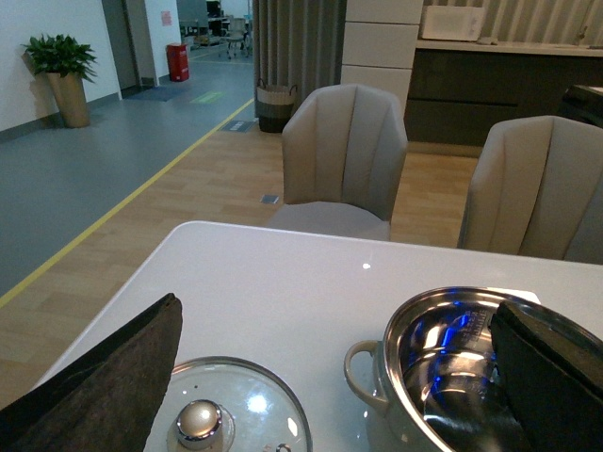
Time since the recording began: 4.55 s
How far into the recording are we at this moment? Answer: We are 4.55 s into the recording.
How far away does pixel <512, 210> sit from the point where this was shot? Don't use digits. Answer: one hundred fourteen centimetres
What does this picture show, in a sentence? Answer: It shows a metal pot and its glass lid on a white table, seen between two dark gripper fingers, with chairs and an indoor walkway behind.
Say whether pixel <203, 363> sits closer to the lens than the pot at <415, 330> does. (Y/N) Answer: N
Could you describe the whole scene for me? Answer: A white table holds an open metal pot on the right and a round glass lid with a metal knob on the left, with dark gripper fingers reaching in from both sides. Behind the table are padded beige and grey chairs on a wood-look floor, with cabinets and a counter at the back. To the left, a yellow line borders a grey-blue walkway with a potted plant and a red bin.
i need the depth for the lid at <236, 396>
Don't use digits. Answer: forty-seven centimetres
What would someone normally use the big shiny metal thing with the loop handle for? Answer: Cooking food
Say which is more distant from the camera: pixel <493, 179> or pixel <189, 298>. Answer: pixel <493, 179>
